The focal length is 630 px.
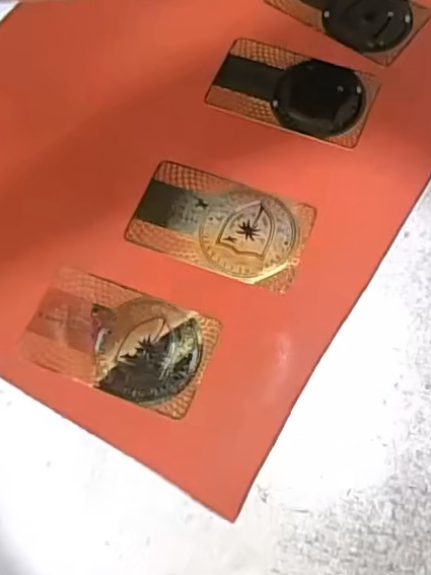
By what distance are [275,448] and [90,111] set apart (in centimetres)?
19.5

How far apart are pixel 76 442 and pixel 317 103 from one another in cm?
20.9

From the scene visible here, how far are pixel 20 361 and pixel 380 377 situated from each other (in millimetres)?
166

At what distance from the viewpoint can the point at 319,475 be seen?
0.895 feet

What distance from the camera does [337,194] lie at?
31.3 cm

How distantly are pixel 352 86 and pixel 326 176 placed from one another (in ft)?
0.189

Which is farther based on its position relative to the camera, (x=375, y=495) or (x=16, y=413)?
(x=16, y=413)

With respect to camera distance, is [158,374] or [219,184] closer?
[158,374]

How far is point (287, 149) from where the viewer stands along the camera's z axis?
321mm

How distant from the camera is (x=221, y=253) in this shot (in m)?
0.306

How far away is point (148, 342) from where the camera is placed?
0.294 meters

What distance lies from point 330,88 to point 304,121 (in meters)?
0.025

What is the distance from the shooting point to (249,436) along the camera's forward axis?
0.919 ft

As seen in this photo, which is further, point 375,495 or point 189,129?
point 189,129

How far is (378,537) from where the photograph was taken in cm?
26.1

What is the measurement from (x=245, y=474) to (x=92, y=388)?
7.8 cm

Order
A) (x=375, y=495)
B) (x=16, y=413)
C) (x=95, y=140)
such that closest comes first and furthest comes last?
(x=375, y=495) → (x=16, y=413) → (x=95, y=140)

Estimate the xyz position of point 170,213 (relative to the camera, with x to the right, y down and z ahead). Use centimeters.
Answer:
(-2.2, -3.7, 31.8)

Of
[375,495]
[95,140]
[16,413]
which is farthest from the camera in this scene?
[95,140]

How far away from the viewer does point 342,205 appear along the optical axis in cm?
31.1

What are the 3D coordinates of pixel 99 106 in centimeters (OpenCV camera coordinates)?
(-6.1, -9.6, 33.4)

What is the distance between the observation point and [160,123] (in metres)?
0.335

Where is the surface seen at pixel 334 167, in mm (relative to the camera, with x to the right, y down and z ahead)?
(61, -61, 316)
